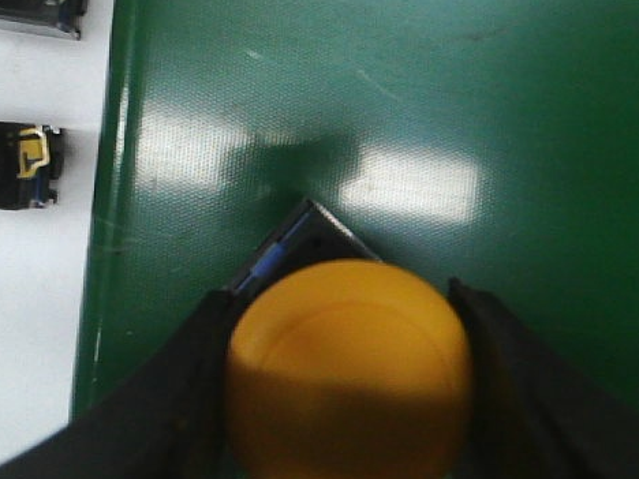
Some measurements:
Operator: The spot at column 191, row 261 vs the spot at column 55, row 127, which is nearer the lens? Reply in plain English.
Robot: The spot at column 191, row 261, it seems.
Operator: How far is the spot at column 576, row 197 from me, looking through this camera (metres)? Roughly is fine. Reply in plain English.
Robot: Roughly 0.19 m from the viewpoint.
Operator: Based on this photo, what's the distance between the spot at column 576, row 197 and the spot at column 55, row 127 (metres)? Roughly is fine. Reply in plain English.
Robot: 0.18 m
